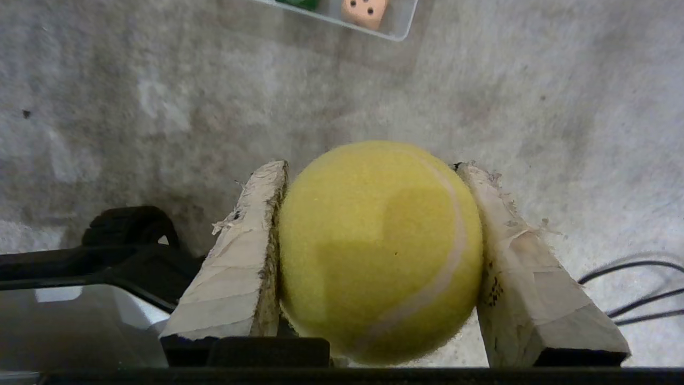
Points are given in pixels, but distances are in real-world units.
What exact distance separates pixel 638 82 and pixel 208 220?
0.644 meters

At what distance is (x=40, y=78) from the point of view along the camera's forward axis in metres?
0.483

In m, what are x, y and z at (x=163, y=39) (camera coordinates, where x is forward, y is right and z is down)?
(0.461, -0.243, -0.209)

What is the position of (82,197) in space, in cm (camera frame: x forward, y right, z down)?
(53.5, -41.0, 0.4)

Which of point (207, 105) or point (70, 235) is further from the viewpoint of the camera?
point (70, 235)

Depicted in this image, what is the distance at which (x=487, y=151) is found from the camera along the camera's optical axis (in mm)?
489

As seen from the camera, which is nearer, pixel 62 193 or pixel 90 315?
pixel 90 315

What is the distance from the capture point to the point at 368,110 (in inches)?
18.81

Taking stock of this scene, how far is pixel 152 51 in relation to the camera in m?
0.466

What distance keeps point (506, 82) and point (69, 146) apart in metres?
0.638

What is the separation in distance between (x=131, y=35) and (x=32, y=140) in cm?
23.1

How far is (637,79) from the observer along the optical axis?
1.506 ft

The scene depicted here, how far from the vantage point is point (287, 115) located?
0.484 meters

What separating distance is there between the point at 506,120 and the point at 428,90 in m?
0.118

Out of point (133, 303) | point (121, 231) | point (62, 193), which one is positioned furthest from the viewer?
point (62, 193)

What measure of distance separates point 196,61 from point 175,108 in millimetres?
74

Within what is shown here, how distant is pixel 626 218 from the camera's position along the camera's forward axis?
1.707ft

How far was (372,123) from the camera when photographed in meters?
0.483

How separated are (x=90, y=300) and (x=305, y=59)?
0.362m

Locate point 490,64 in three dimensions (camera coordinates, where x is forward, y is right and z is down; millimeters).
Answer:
(455, 197, -173)

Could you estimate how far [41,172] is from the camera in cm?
52.5

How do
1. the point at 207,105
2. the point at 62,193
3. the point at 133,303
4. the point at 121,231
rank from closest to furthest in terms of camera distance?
the point at 133,303, the point at 121,231, the point at 207,105, the point at 62,193

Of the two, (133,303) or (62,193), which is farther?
(62,193)
